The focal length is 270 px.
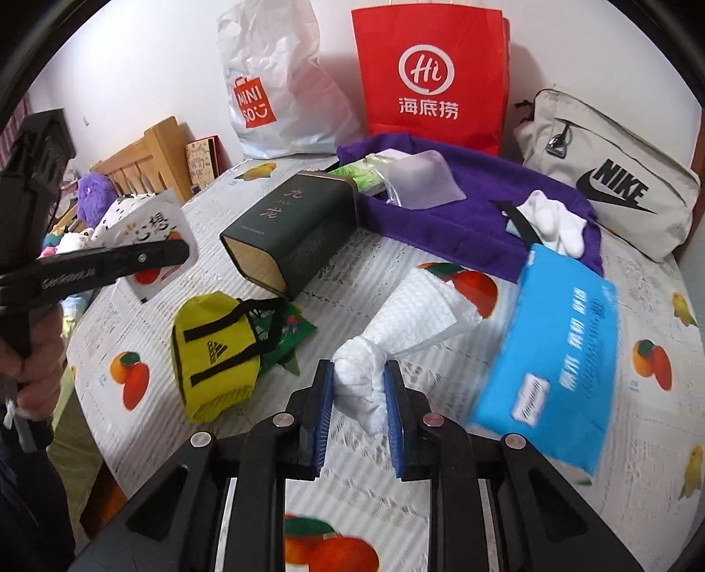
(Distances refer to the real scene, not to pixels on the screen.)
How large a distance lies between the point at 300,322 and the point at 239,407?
0.284ft

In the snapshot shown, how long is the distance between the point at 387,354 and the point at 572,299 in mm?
136

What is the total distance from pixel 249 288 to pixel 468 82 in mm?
396

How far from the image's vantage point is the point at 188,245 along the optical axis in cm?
16.6

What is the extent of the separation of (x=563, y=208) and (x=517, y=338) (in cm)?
18.2

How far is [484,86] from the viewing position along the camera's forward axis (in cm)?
25.9

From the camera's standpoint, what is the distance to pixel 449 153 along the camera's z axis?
35.7cm

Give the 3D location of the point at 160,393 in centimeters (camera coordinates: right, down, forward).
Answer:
(-18.2, 8.6, 19.0)

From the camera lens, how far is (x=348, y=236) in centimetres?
27.8

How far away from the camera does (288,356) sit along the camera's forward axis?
20.7 centimetres

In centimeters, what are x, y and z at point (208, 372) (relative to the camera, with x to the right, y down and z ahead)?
(-10.9, 5.3, 17.1)

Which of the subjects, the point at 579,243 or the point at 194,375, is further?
the point at 579,243

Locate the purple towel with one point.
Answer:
[461, 219]

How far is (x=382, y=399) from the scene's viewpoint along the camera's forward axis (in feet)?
0.356

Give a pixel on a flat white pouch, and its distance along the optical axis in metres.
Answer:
(150,233), 0.143 metres

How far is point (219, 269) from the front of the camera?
0.281 meters

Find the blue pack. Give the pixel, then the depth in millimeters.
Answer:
(559,352), 122 millimeters

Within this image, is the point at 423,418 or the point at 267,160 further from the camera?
the point at 267,160

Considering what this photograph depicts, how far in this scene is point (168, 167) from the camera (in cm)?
68.3

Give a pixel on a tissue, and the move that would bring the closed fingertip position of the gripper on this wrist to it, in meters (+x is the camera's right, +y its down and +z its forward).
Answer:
(410, 321), offset (0.023, -0.026, -0.007)

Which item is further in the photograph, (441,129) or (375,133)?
(375,133)
